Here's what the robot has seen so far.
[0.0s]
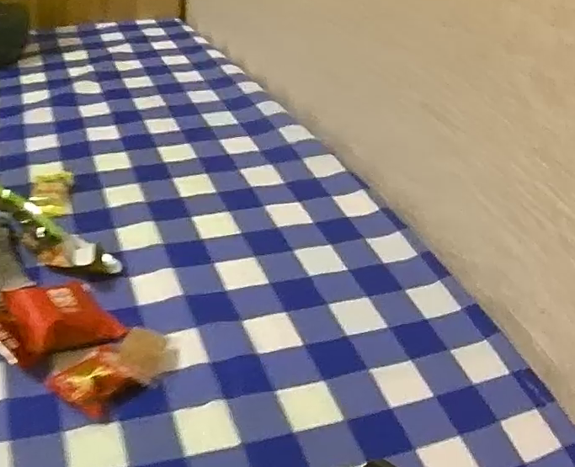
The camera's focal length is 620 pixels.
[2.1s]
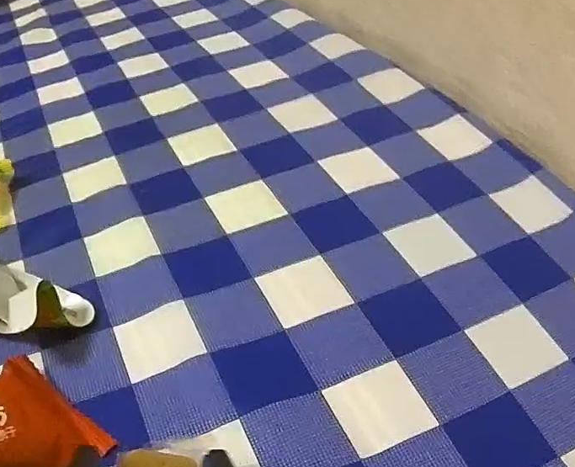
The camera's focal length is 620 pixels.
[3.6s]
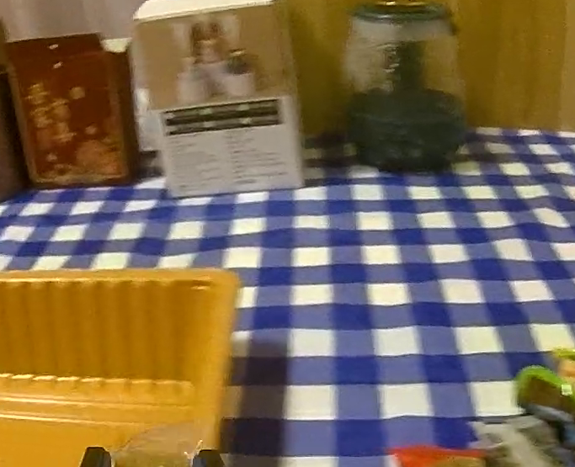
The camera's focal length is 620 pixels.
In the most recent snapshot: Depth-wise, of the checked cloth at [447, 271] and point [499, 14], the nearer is the checked cloth at [447, 271].
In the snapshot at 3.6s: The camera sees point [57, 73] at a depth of 588 mm.
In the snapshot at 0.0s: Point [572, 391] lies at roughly 330 mm from the camera.
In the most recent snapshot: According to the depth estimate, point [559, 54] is 693 mm from the camera.
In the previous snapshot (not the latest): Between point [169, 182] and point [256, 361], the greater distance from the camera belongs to point [169, 182].
